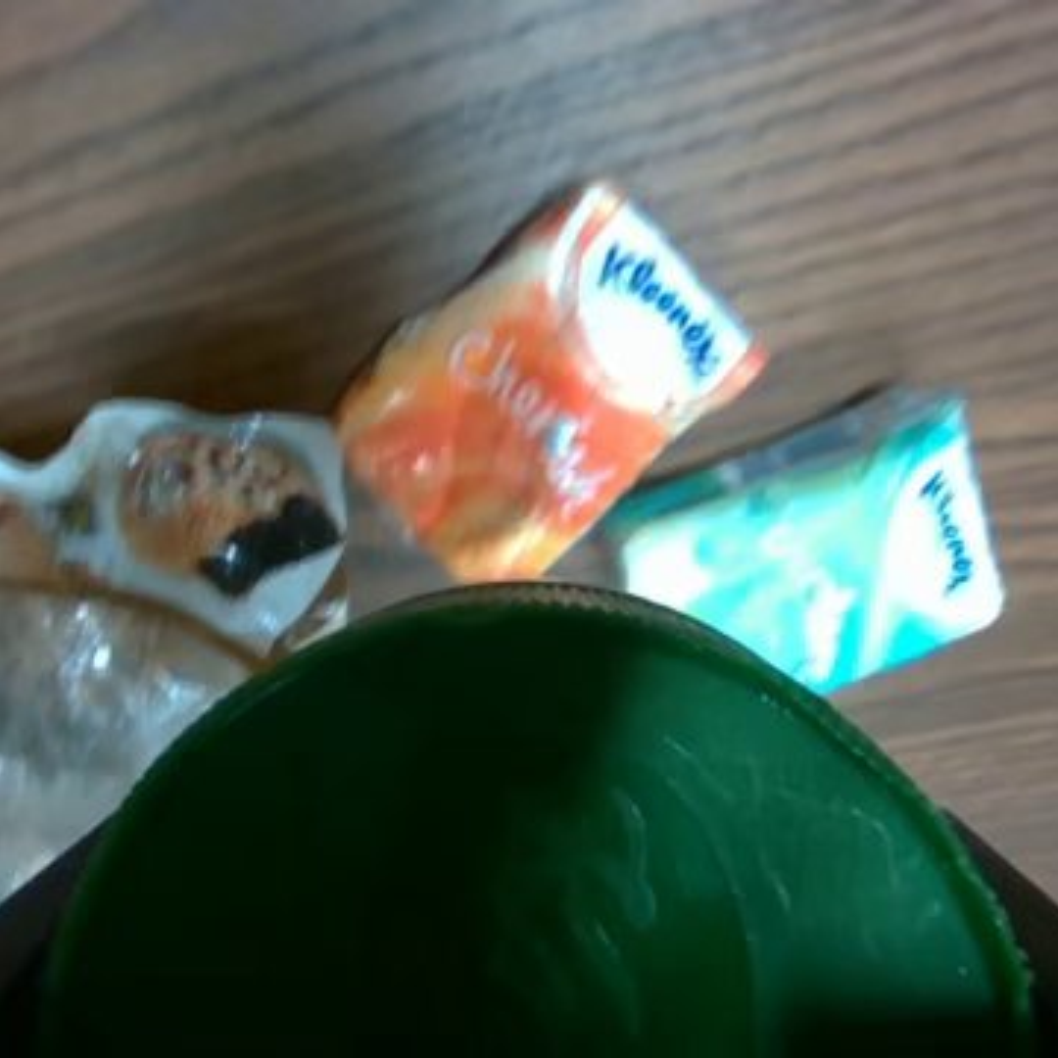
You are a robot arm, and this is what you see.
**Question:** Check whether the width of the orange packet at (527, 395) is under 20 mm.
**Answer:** no

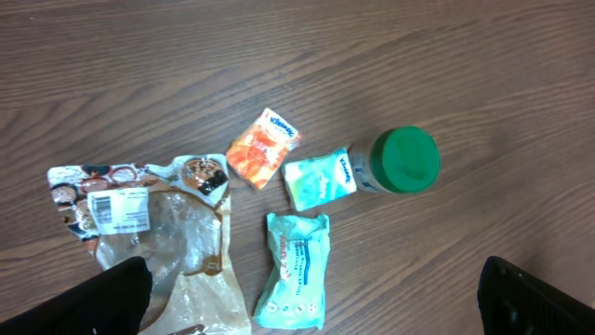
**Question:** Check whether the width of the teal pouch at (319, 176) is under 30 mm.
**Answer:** no

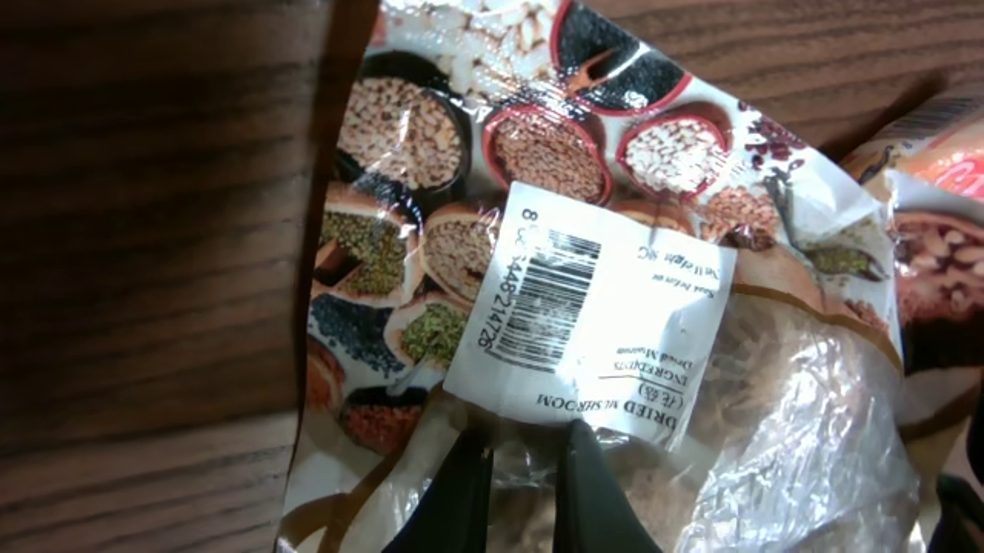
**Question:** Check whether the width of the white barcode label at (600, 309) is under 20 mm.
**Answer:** no

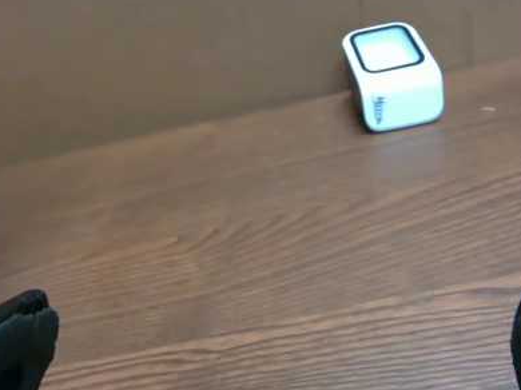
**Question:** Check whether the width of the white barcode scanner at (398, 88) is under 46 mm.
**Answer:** no

